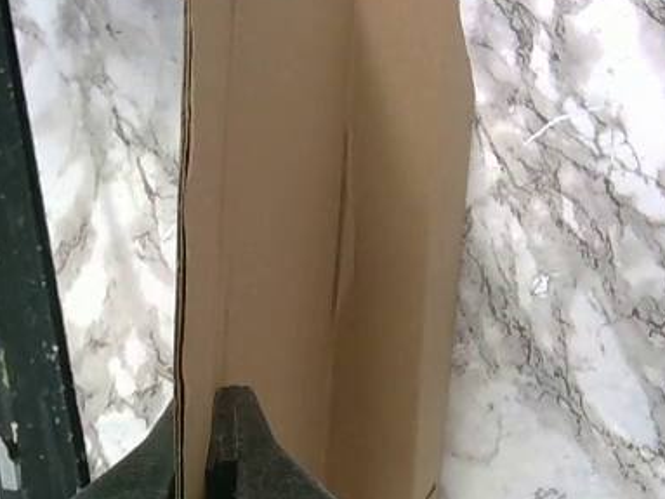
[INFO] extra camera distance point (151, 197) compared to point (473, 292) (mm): 61
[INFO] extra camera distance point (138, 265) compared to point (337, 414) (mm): 171
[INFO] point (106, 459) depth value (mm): 390
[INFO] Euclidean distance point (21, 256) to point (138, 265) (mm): 91
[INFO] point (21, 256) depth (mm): 436
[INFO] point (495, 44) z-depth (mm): 380
